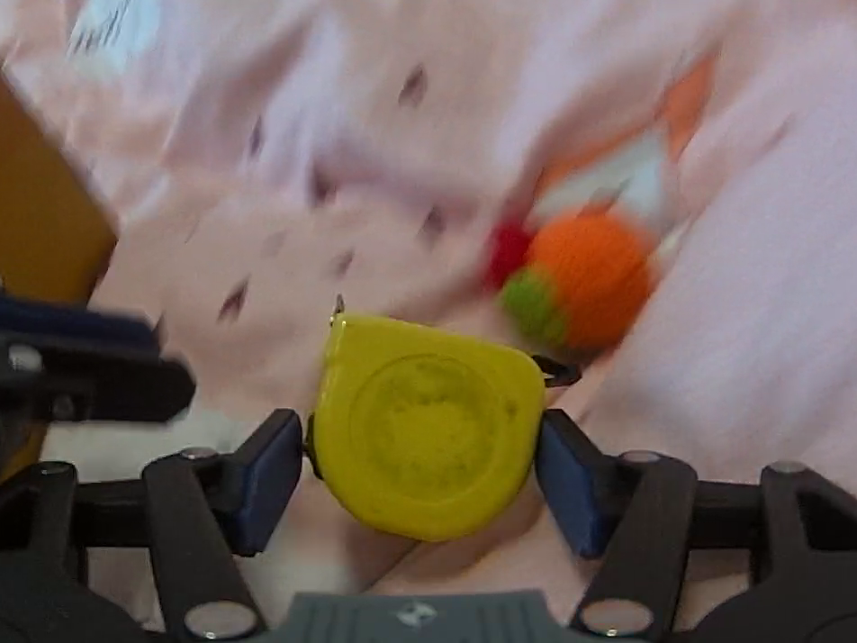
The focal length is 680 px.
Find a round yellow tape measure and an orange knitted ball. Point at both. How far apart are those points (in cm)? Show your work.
Round yellow tape measure: at (428, 442), depth ≈ 13.1 cm
Orange knitted ball: at (590, 280), depth ≈ 18.7 cm
Offset across the image ≈ 5.6 cm
Depth offset = 18.7 - 13.1 = 5.6 cm
Distance = √(offset across the image² + depth offset²) = √(5.6² + 5.6²) = 7.9 cm
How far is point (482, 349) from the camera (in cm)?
13.6
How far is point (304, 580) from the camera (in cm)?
15.3
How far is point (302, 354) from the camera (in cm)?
20.7
